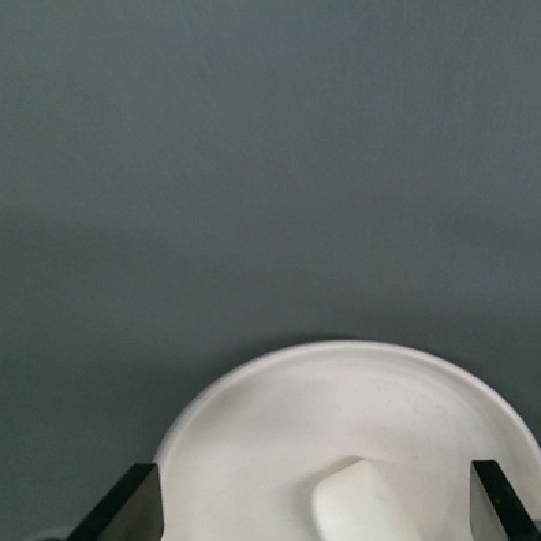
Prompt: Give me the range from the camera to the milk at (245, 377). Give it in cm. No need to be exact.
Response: not visible

